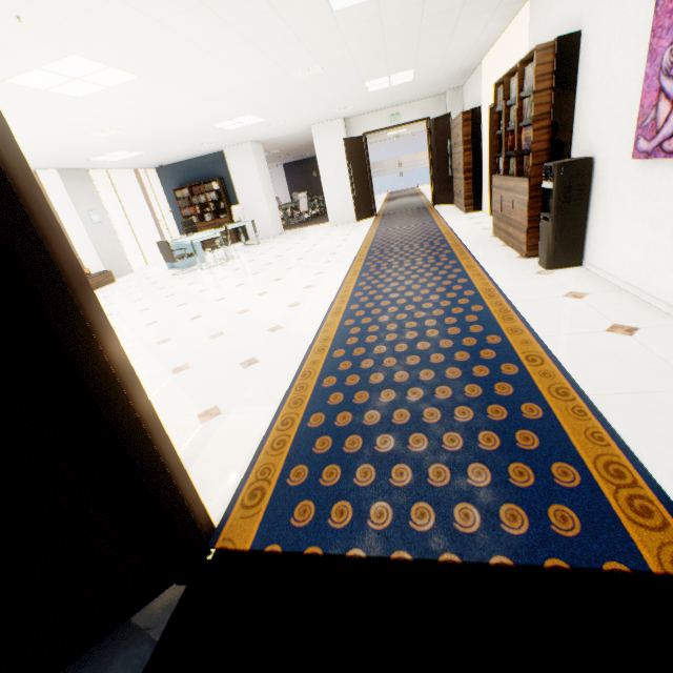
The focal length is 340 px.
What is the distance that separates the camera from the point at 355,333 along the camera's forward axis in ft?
10.7

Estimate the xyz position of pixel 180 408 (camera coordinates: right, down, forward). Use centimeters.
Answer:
(-123, 57, 266)

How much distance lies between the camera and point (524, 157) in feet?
13.8

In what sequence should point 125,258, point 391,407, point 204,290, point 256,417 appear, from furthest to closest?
point 125,258 > point 204,290 > point 256,417 > point 391,407

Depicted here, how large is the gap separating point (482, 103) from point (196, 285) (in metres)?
7.30

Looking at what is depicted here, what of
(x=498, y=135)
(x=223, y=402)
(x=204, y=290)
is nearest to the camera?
(x=223, y=402)

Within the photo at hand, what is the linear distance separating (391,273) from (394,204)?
10.3 m

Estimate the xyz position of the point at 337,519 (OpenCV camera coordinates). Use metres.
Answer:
(0.00, 0.83, 1.51)

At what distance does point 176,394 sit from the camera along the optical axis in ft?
9.44

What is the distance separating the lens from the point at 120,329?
5031mm

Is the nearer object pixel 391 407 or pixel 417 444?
pixel 417 444

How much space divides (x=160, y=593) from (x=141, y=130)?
813 centimetres

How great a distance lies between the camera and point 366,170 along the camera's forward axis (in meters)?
10.9

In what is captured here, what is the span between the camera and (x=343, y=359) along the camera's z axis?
9.36 ft

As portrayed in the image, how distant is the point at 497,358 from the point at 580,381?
51cm

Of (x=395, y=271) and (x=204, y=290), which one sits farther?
(x=204, y=290)

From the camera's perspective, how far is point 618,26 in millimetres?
2768

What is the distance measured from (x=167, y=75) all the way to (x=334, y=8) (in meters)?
2.31

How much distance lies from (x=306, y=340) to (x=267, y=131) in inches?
351

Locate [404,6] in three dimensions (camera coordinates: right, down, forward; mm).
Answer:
(783, -3804, 3883)

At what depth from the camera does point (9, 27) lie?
9.09ft

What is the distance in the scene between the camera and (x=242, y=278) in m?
6.68

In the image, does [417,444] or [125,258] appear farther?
[125,258]
